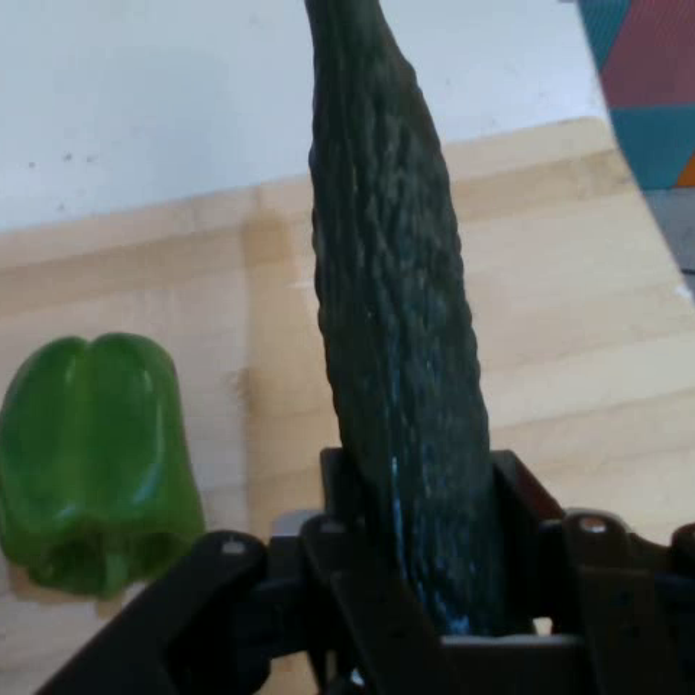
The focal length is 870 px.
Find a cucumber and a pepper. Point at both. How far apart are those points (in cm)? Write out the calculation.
Cucumber: at (400, 348), depth: about 15.9 cm
Pepper: at (93, 464), depth: about 28.0 cm
Difference in the image plane: about 8.7 cm
Depth difference = 28.0 - 15.9 = 12.1 cm
Total distance = sqrt(difference in the image plane^2 + depth difference^2) = sqrt(8.7^2 + 12.1^2) = 14.9 cm
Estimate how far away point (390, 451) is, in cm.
15.7
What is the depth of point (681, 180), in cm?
105.4
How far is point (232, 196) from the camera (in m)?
0.399
